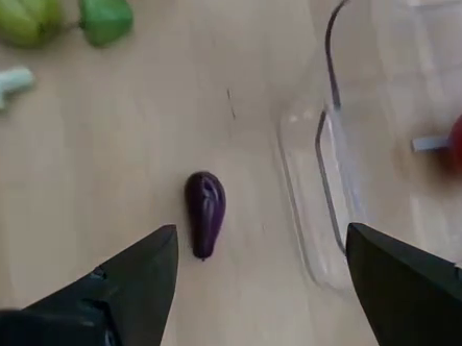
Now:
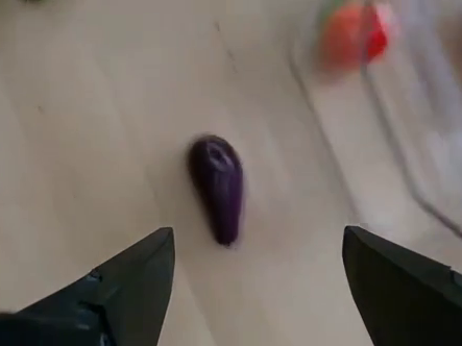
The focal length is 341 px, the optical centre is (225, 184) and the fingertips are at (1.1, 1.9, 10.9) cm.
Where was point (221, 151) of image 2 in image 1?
[212, 185]
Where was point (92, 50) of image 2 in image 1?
[132, 90]
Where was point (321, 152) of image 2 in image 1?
[287, 202]
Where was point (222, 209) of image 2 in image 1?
[204, 230]
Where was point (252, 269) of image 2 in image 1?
[218, 282]
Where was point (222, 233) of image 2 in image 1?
[200, 249]
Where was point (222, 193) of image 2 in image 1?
[208, 217]
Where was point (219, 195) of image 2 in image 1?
[205, 218]
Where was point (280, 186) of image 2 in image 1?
[250, 221]
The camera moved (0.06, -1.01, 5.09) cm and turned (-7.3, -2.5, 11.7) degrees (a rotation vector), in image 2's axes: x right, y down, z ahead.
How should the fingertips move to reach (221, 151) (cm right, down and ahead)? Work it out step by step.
Match in image 1: (212, 185)
Lens distortion: small
With the camera's turn undone = (212, 185) rotated by (7.3, 2.5, -11.7) degrees = (223, 143)
Shift in y = 143 − 151 = -8 px, too small to triangulate
Estimated depth ≈ 16.6 cm
Right of the camera = (x − centre x) × depth ÷ focal length = (221 − 225) × 16.6 ÷ 341 = -0.2 cm
Down from the camera = (y − centre y) × depth ÷ focal length = (151 − 184) × 16.6 ÷ 341 = -1.6 cm
Offset = (right, down, depth) − fingertips = (-0.2, -1.6, 16.6) − (1.1, 1.9, 10.9) = (-1.3, -3.5, 5.7) cm
Between the fingers? no
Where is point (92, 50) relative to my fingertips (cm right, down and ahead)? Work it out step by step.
Match in image 1: (132, 90)
Lens distortion: small
With the camera's turn undone = (132, 90) rotated by (7.3, 2.5, -11.7) degrees = (122, 63)
Shift in x = 122 − 92 = 30 px
Pixels from centre = 122 − 225 = -103 px
Depth = (focal length × move right − pixels from centre × move ahead) ÷ shift = (341 × 0.06 − (-103) × 5.09) ÷ 30 = (20.46 − (-524.27)) ÷ 30 = 544.73 ÷ 30 = 18.2 cm
Right of the camera = (x − centre x) × depth ÷ focal length = (92 − 225) × 18.2 ÷ 341 = -7.1 cm
Down from the camera = (y − centre y) × depth ÷ focal length = (50 − 184) × 18.2 ÷ 341 = -7.2 cm
Offset = (right, down, depth) − fingertips = (-7.1, -7.2, 18.2) − (1.1, 1.9, 10.9) = (-8.2, -9.1, 7.3) cm
Between the fingers? no
